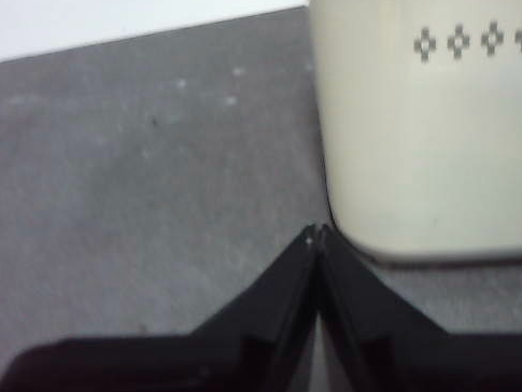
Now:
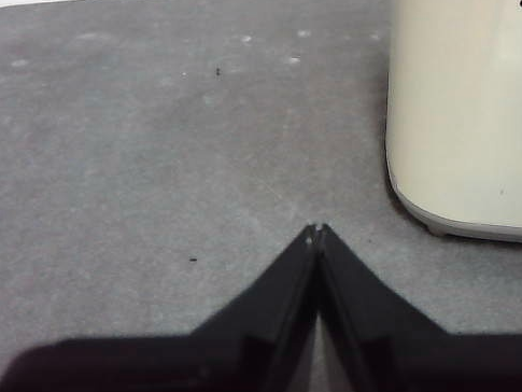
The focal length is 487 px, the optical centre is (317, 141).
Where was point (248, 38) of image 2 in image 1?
[182, 82]
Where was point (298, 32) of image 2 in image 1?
[233, 71]
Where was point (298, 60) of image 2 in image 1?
[235, 101]
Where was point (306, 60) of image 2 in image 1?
[243, 100]
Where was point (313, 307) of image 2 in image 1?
on the gripper
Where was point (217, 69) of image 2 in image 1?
[154, 119]
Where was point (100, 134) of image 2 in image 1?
[36, 205]
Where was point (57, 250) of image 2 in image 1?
[1, 339]
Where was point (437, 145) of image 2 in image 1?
[370, 185]
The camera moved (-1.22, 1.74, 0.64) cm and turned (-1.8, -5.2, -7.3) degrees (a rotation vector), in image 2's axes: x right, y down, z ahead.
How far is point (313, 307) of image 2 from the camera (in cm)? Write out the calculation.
In image 1: it moves with the camera, so can't triangulate
Depth: about 11.4 cm
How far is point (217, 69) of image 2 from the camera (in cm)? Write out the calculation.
In image 1: (154, 119)
Lens distortion: small
Corrected for the turn = (154, 119) rotated by (1.8, 5.2, 7.3) degrees = (206, 87)
Disparity in y = 87 - 69 = 18 px
Pixels from centre = 87 - 141 = -54 px
Depth = (focal length * move down - pixels from centre * move ahead) / disparity = (487 * 1.74 - (-54) * 0.64) / 18 = (847.38 - (-34.56)) / 18 = 881.94 / 18 = 49.0 cm
